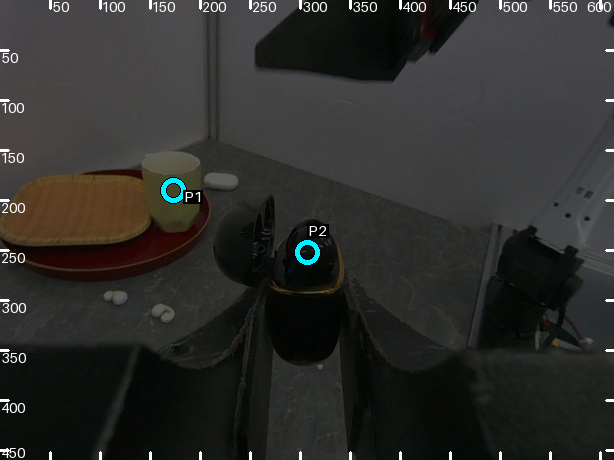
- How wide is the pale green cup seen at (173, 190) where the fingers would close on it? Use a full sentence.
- The physical width of the pale green cup seen at (173, 190) comes out to 3.0 inches.
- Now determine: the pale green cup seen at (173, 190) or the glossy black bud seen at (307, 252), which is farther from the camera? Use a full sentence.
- For the pale green cup seen at (173, 190) versus the glossy black bud seen at (307, 252), the deeper object is the pale green cup.
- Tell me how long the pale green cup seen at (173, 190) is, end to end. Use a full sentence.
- Physically, the pale green cup seen at (173, 190) is about 4.9 inches in length.
